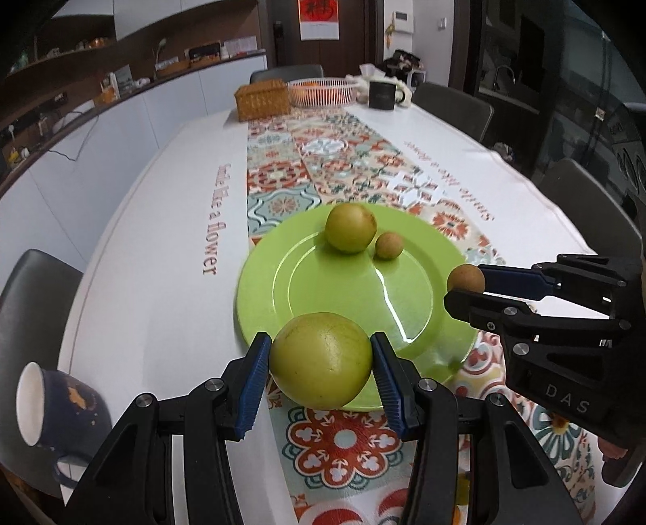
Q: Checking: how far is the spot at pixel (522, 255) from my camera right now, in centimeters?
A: 24.5 cm.
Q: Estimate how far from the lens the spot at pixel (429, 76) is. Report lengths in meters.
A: 1.332 m.
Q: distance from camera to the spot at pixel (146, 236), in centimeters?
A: 29.5 cm.
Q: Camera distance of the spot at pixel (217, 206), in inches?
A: 12.7 in.
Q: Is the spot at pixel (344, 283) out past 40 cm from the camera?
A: No.
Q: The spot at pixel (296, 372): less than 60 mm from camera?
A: No.
